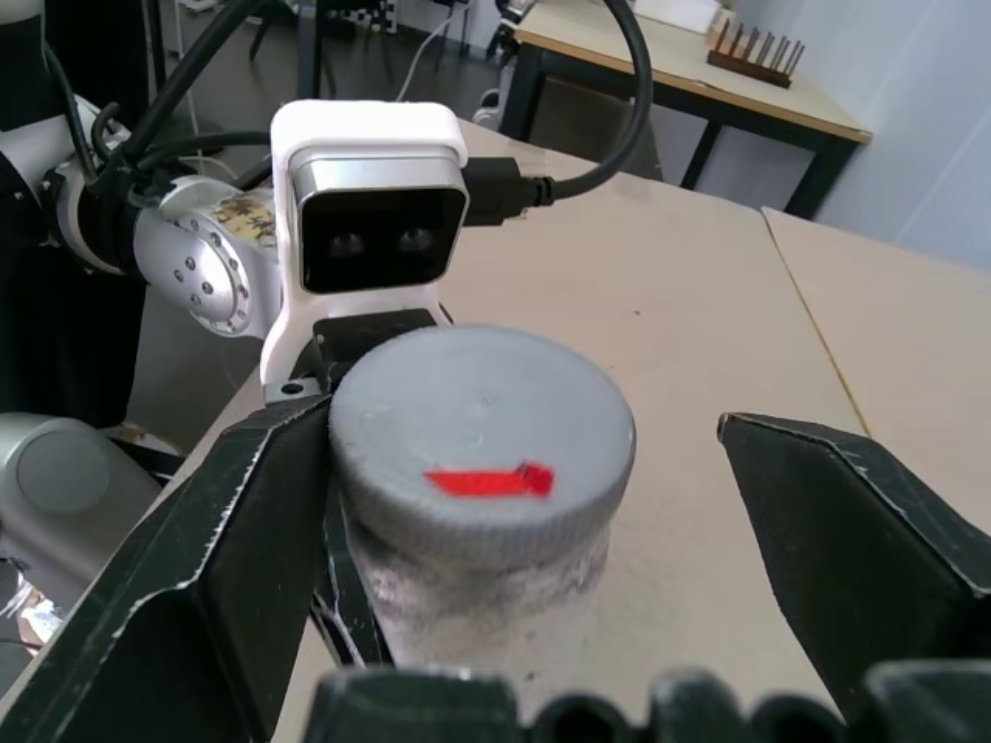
the grey lid aperture needed	46 millimetres.
the jar at 483,441–the grey lid at 459,398 distance	11 millimetres.
